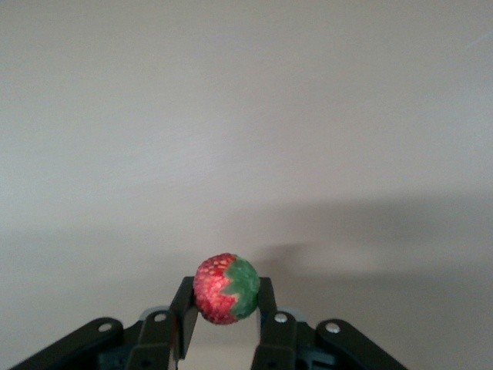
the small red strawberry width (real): 3.0 centimetres
